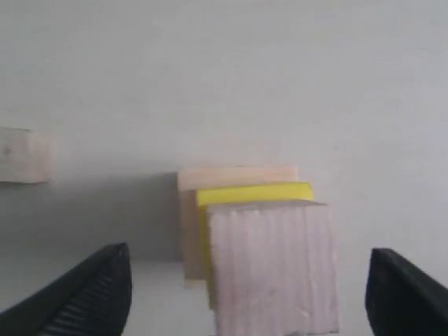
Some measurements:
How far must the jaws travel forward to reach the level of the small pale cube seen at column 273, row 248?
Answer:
about 2.8 cm
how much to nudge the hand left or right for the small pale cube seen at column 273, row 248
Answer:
right by 0.7 cm
